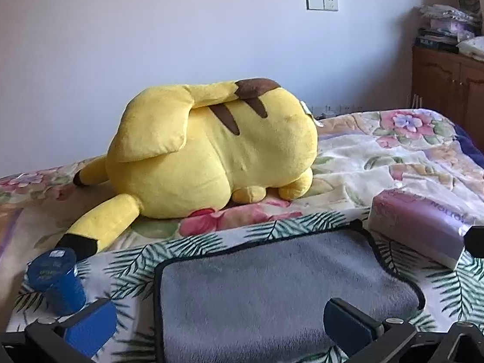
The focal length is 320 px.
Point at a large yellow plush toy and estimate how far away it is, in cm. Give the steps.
Position in the image: (215, 151)
Edge pixels: (159, 85), (194, 213)
Span in pixels = sqrt((194 - 159)**2 + (213 - 85)**2) = 133 px
Physical span ~ 22.2 cm
Depth = focal length * physical span / span in pixels = 320 * 22.2 / 133 = 53.4 cm
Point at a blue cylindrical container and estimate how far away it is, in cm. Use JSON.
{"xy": [56, 279], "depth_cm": 32.8}
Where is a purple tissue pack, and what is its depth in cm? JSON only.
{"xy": [423, 225], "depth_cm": 37.3}
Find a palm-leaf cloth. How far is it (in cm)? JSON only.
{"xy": [479, 294], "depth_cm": 31.4}
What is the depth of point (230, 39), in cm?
129.2
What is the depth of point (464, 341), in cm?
7.5
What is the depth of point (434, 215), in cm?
36.5
